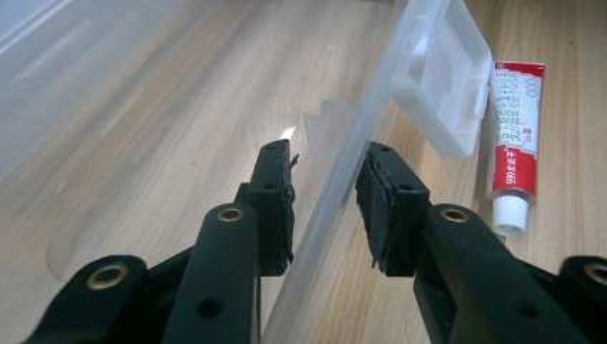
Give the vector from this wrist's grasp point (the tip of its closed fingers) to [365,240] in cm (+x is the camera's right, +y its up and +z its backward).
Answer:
(2.4, -3.6, -6.0)

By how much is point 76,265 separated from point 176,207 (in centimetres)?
6.6

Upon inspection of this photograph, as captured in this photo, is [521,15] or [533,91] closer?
[533,91]

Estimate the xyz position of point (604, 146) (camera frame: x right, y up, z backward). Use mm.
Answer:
(181, 15, -185)

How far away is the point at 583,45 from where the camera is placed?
0.756ft

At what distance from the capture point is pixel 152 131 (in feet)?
0.763

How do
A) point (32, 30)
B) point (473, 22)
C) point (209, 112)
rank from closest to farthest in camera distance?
1. point (473, 22)
2. point (209, 112)
3. point (32, 30)

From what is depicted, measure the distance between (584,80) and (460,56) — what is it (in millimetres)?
134

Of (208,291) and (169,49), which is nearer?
(208,291)

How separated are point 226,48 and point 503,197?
0.787 ft

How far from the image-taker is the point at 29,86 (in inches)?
10.93

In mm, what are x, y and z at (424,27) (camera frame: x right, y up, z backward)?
(39, 47, -101)

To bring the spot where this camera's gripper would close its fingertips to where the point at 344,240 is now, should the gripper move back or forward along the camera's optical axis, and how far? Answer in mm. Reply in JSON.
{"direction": "forward", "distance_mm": 62}

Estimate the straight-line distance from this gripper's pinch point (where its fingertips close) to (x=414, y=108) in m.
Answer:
0.044

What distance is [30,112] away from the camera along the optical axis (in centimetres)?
25.9

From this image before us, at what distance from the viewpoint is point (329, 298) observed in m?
0.158

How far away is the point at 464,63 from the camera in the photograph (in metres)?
0.152

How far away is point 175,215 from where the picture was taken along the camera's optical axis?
19.4 centimetres

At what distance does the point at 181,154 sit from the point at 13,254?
11.8cm

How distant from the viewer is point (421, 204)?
0.258ft

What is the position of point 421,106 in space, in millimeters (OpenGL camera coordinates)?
(46, 25, -120)

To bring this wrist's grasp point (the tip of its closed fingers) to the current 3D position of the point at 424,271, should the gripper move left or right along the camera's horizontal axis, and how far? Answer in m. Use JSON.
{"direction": "right", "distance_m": 0.021}

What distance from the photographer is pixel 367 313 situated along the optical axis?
0.501 ft

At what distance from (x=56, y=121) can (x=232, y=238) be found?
0.266m

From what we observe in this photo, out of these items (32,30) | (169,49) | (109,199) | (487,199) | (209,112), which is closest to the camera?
(487,199)

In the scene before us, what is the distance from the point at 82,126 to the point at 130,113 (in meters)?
0.040

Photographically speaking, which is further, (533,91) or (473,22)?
(533,91)
